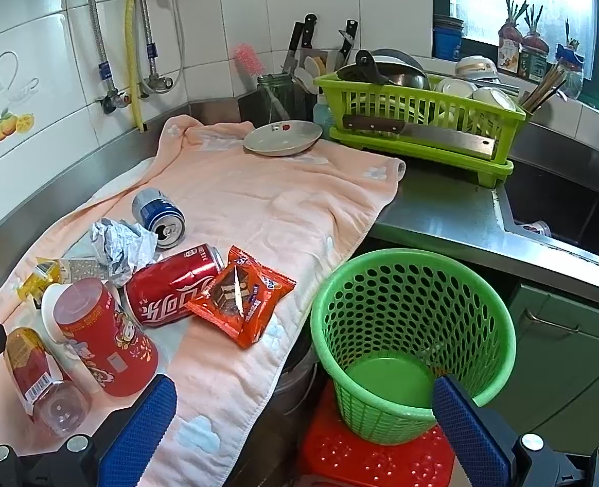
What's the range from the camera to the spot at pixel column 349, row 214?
~48.5 cm

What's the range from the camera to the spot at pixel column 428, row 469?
~40.3 cm

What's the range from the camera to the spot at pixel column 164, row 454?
~21.2 cm

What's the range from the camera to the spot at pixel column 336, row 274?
~43.0 cm

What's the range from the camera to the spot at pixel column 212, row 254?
~33.1 cm

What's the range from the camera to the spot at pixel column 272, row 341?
~33.0 cm

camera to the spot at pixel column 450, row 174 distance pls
~60.7 cm

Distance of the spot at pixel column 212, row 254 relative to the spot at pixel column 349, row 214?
~23.6 cm

